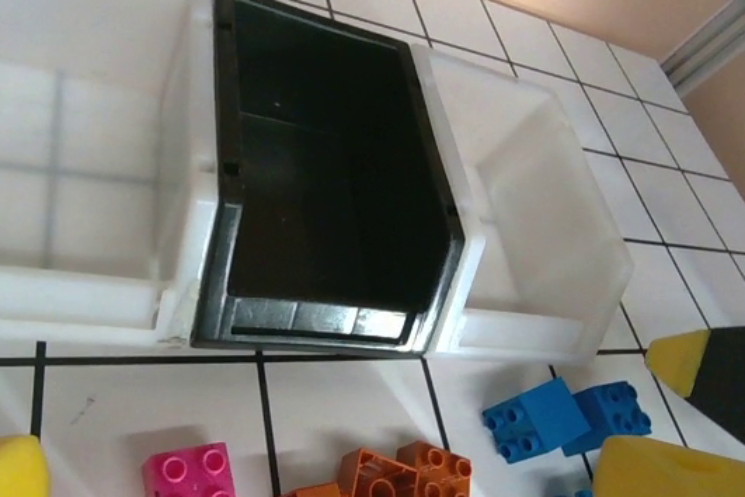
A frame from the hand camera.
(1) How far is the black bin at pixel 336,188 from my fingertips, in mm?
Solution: roughly 272 millimeters
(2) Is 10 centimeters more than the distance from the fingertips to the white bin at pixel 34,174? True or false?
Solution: False
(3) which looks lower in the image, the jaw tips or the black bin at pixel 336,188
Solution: The jaw tips
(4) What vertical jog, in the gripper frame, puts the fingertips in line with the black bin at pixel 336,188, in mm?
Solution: 43 millimeters down
